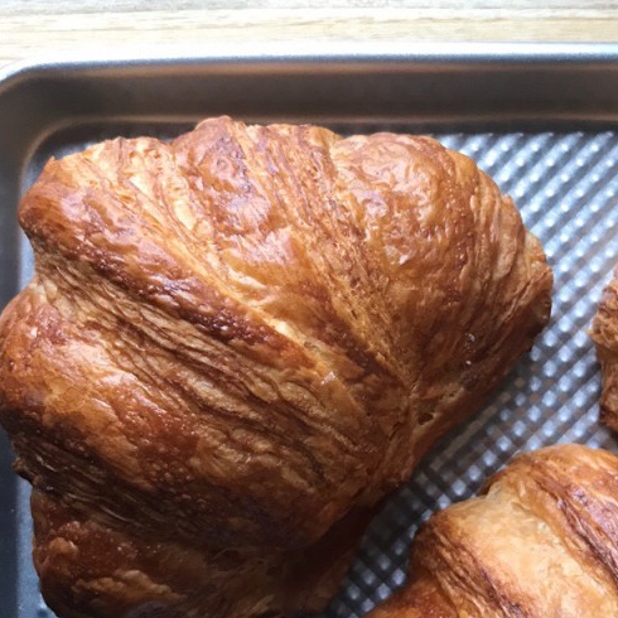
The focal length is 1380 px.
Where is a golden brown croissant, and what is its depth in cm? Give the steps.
Position in the image: (246, 360)
Edge pixels: (34, 561), (463, 158)
Size in pixels = √((463 - 34)² + (561 - 158)²) = 589 px
Physical size ≈ 13.5 cm
Distance from the camera = focal length × physical size / size in pixels = 1380 × 13.5 / 589 = 31.6 cm
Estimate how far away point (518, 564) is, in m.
0.316
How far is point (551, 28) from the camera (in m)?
0.391
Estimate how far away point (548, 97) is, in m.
0.377
